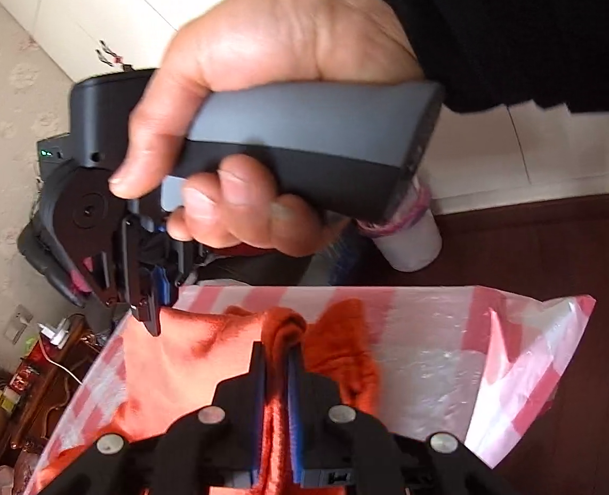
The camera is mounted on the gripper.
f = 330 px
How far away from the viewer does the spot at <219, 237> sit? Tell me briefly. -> 10.2 cm from the camera.
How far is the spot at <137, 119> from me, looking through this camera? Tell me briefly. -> About 9.0 cm from the camera.
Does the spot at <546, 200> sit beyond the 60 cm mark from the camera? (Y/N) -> Y
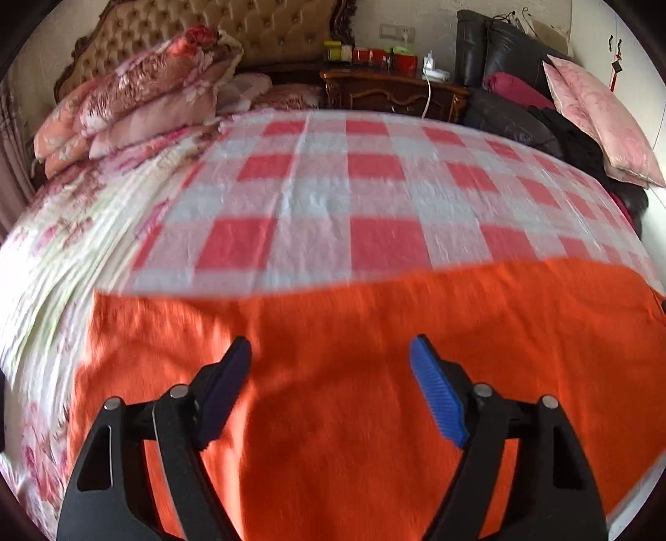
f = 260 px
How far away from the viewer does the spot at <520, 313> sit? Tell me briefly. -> 12.8 cm from the camera.
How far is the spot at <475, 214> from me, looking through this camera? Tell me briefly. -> About 20.1 cm from the camera.
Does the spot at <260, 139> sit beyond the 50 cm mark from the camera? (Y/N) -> N
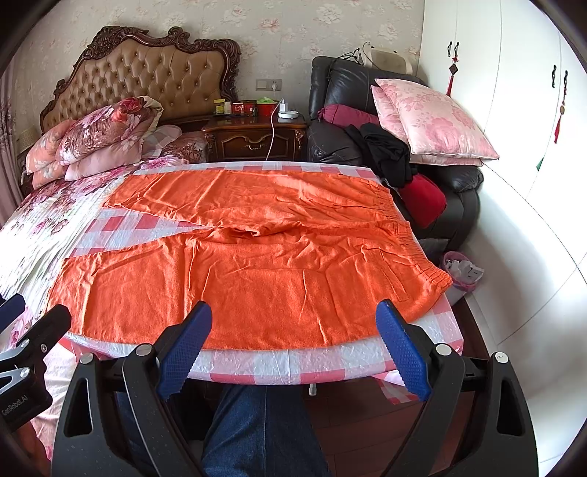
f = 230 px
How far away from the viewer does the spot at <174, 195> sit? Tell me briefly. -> 50.1 cm from the camera.
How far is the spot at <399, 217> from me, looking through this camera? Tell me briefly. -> About 49.1 cm from the camera.
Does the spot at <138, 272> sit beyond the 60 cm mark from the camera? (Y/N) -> N
